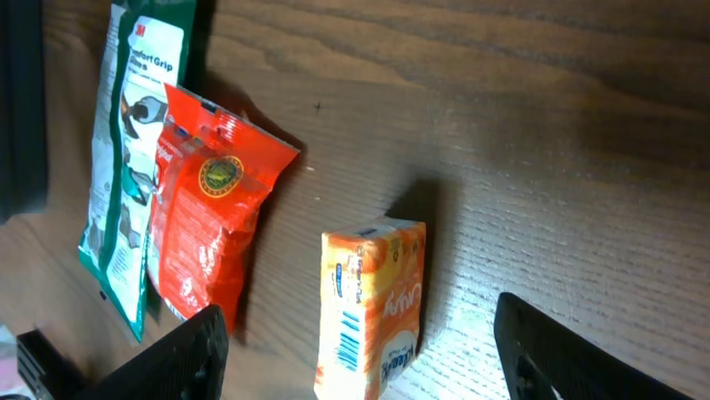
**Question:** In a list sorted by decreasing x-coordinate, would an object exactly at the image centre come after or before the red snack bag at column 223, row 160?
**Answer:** Before

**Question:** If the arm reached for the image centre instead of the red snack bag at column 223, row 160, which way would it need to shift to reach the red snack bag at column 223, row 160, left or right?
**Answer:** Left

